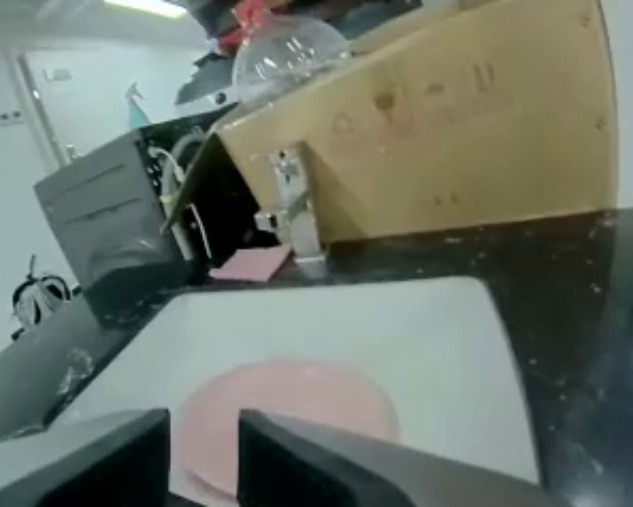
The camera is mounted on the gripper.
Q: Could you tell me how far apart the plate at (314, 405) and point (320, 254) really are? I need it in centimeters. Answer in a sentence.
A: Point (320, 254) lies at a distance from the plate at (314, 405) of about 25cm.
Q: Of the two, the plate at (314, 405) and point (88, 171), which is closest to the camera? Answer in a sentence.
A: For the plate at (314, 405) versus point (88, 171), closer to the camera is the plate at (314, 405).
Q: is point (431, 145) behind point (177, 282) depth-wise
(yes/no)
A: No.
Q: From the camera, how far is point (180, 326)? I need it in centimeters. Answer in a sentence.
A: From where the picture was taken, point (180, 326) is about 39cm away.
